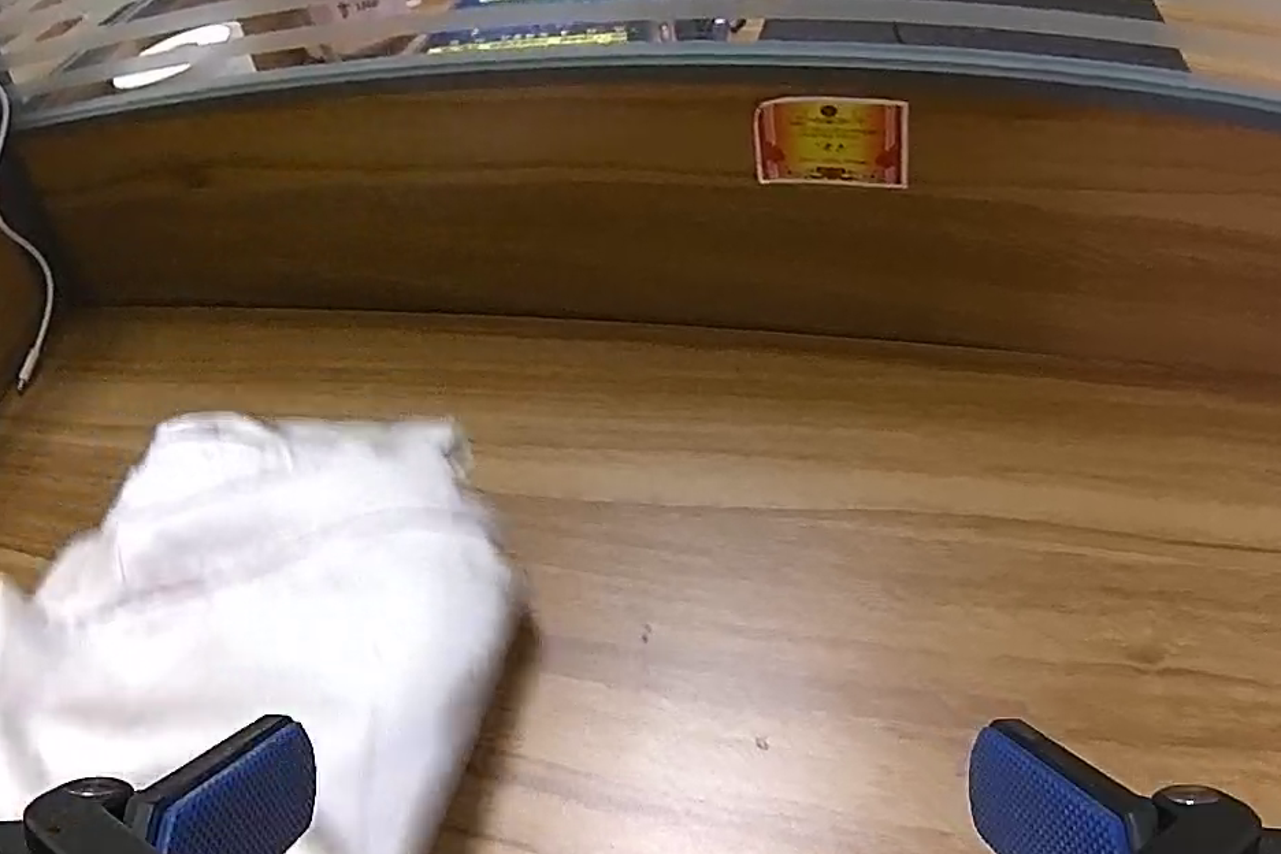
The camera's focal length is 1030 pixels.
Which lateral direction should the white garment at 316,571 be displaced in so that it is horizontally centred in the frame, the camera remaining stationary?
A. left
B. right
B
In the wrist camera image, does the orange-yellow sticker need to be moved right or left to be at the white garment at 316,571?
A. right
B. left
B
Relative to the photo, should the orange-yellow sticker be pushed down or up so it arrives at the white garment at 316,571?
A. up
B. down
B
